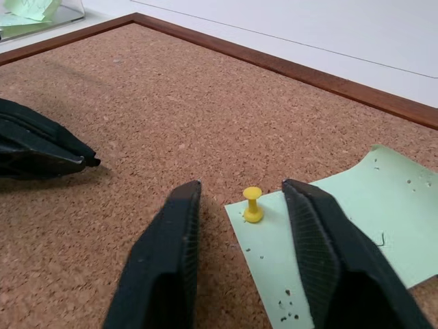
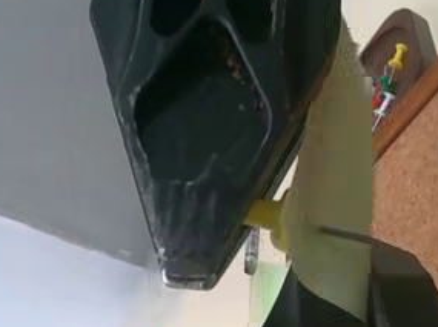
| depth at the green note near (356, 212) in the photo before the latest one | 10 centimeters |
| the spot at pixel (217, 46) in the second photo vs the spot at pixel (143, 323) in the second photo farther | the spot at pixel (143, 323) in the second photo |
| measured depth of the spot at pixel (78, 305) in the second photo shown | 83 centimeters |
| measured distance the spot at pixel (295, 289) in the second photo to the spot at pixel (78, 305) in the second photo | 81 centimeters |
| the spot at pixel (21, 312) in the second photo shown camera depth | 80 centimeters |
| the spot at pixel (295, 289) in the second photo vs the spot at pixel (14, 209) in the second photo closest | the spot at pixel (295, 289) in the second photo |
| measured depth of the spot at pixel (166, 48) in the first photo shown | 22 centimeters |
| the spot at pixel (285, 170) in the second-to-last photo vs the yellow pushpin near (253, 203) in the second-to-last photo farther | the spot at pixel (285, 170) in the second-to-last photo |
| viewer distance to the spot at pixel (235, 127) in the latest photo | 6 centimeters |
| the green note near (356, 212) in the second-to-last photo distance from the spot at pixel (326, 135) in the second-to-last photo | 5 centimeters |
